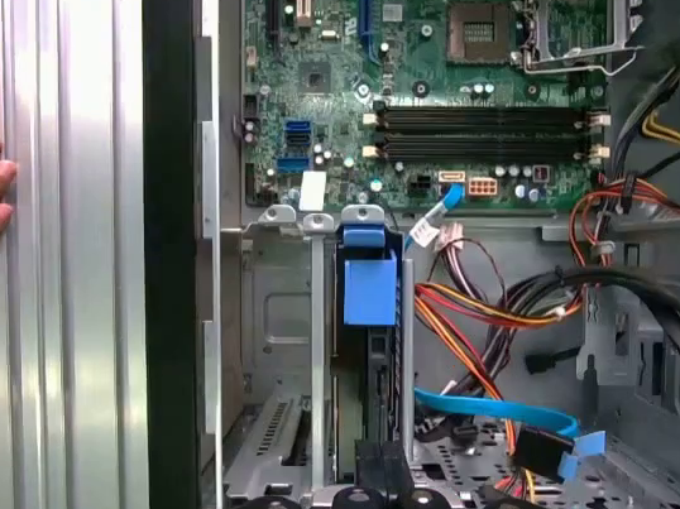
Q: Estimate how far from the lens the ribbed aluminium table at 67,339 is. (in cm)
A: ~36.1 centimeters
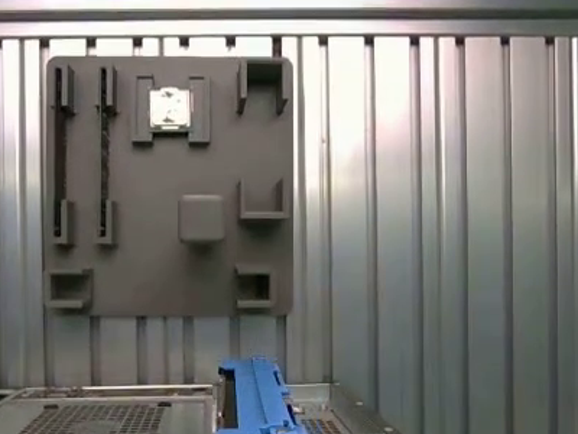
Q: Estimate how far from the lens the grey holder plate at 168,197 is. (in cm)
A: ~47.5 centimeters
